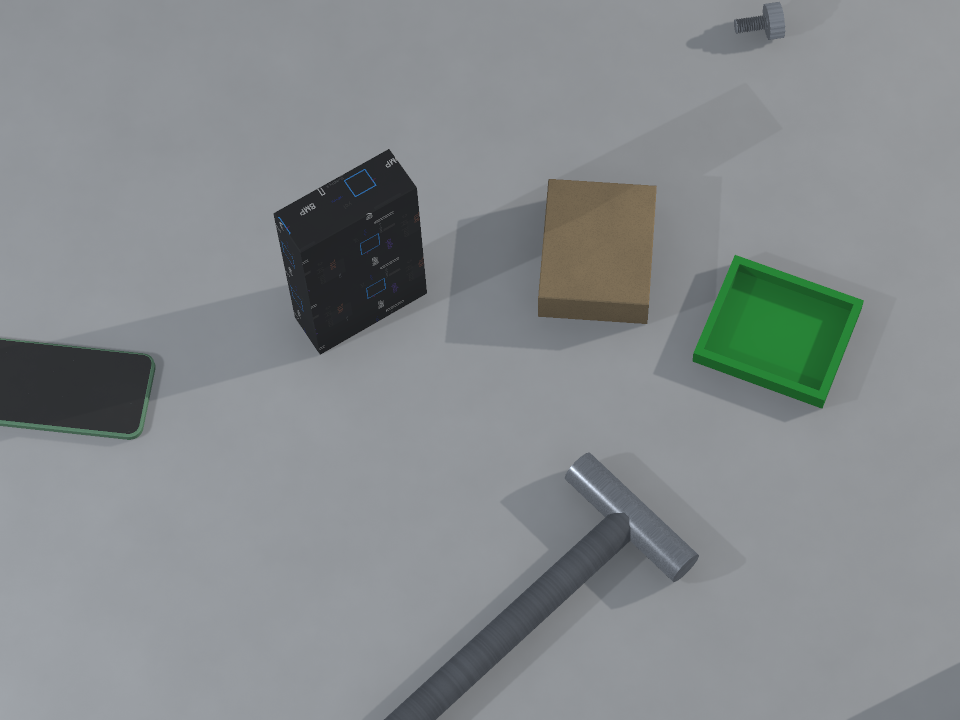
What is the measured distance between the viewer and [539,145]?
6.372 ft

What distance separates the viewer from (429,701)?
172.7cm

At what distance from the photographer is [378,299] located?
184.9 cm

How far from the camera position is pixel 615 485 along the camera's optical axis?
179.2cm

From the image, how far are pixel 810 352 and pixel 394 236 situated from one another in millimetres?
328

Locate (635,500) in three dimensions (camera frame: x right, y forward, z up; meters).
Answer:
(0.112, 1.788, -0.101)

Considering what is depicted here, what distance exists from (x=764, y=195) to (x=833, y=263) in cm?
7.7

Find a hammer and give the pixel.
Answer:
(556, 585)

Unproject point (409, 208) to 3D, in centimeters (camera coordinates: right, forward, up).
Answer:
(-5.0, 175.9, 10.7)

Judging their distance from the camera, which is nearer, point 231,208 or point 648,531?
point 648,531

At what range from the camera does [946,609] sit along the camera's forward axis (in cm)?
177.3

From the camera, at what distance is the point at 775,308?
6.148 feet

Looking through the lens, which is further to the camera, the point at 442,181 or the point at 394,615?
the point at 442,181

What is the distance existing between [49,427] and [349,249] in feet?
0.897

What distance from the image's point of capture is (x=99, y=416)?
6.048ft

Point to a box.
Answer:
(597, 251)

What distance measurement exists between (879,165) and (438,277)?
35.3 cm

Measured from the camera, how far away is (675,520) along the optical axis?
1.806 m
